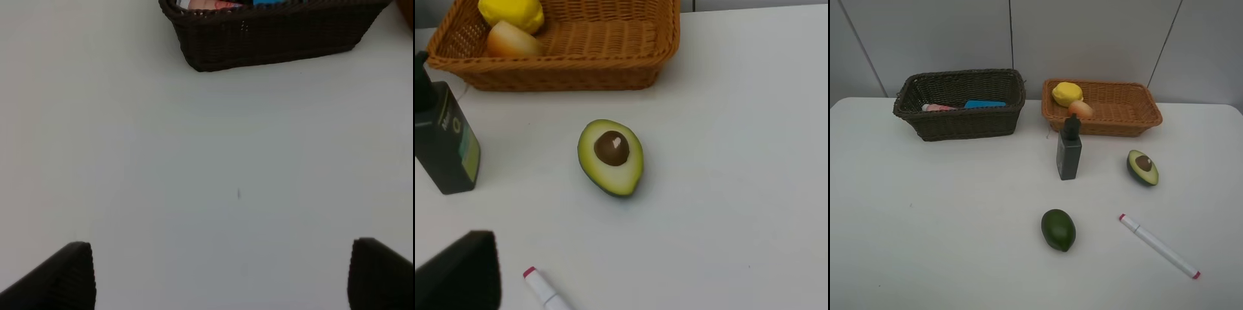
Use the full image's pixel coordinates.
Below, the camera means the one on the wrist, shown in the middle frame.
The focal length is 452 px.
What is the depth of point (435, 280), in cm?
9.1
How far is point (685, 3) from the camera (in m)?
0.703
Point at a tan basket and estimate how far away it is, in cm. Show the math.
Pixel: (566, 74)
Edges: (431, 38), (679, 29)
Span in pixels = sqrt((679 - 431)^2 + (38 - 29)^2) = 248 px
Physical span: about 30.3 cm
Distance from the camera = focal length * physical span / span in pixels = 452 * 30.3 / 248 = 55.2 cm
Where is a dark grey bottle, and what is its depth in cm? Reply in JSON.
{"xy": [445, 141], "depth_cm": 41.8}
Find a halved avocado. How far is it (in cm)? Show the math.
Pixel: (611, 157)
Edges: (578, 143), (643, 171)
Span in pixels = sqrt((643 - 578)^2 + (171 - 143)^2) = 71 px
Physical span: about 7.2 cm
Distance from the camera = focal length * physical span / span in pixels = 452 * 7.2 / 71 = 45.8 cm
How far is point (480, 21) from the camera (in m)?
0.645
